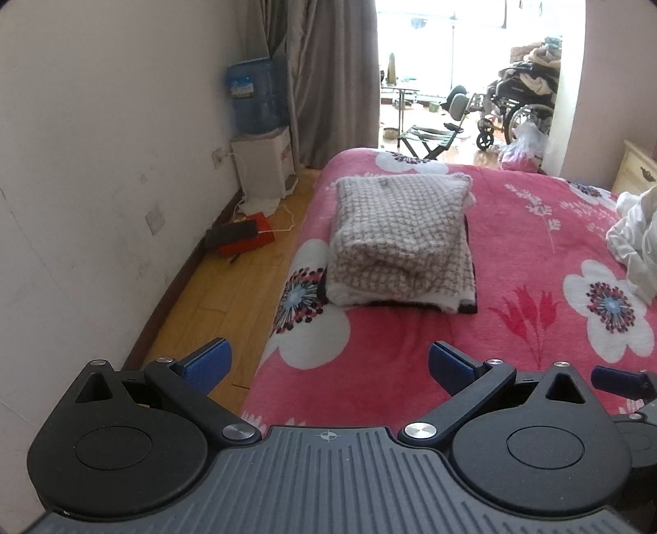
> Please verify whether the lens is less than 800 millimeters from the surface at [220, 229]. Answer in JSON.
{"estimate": false}
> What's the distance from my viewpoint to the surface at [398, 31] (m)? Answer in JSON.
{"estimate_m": 2.071}
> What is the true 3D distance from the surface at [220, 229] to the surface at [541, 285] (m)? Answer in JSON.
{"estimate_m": 1.166}
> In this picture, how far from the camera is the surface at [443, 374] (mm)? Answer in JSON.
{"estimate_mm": 117}
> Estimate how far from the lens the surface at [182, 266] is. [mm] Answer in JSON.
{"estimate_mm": 1108}
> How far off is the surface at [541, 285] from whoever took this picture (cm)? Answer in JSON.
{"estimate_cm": 43.0}
